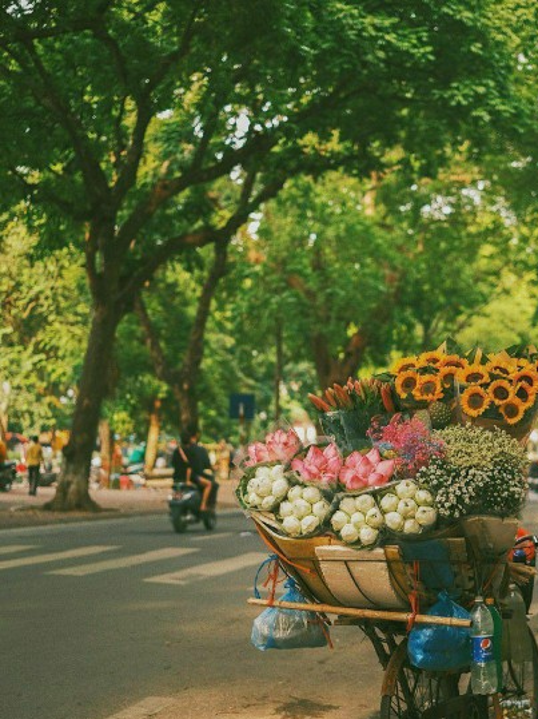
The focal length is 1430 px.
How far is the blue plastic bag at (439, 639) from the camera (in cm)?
596.9
